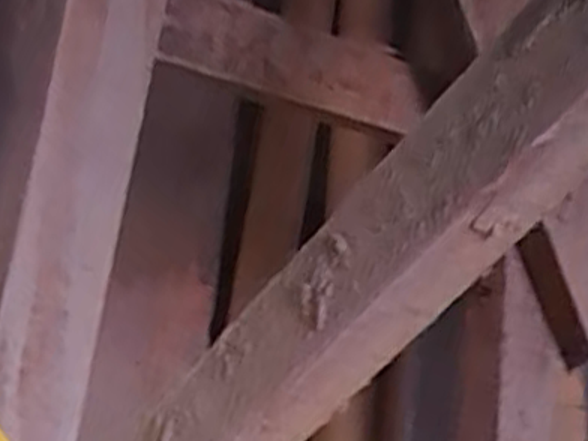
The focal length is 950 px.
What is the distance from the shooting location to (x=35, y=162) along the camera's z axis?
50.1cm

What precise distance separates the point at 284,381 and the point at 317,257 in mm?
55

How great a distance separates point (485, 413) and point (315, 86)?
260 mm

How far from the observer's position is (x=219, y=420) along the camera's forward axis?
1.427 ft

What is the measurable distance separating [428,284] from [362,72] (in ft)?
1.01

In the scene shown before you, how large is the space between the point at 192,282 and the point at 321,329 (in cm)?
79.5

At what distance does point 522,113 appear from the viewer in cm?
35.1

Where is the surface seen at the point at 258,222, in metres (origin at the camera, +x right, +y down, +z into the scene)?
(-0.043, 0.003, 1.157)

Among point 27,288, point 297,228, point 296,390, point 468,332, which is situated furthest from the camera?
point 297,228

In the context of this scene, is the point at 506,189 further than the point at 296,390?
No

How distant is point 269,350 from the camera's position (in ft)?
1.38

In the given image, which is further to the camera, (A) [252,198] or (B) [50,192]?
(A) [252,198]

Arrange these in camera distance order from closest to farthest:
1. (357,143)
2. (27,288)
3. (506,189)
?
(506,189)
(27,288)
(357,143)

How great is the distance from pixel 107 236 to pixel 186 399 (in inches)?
4.37

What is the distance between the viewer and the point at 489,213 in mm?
365

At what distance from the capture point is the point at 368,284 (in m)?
0.39

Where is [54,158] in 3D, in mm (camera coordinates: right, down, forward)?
(-127, -33, 501)

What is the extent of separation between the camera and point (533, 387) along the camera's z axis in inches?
27.26

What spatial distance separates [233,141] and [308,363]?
759 mm

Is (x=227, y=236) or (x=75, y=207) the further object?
(x=227, y=236)

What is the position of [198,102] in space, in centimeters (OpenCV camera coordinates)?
(-11.4, -14.1, 113.7)

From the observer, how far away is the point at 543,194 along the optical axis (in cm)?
36.8

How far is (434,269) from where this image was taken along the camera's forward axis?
1.259 ft
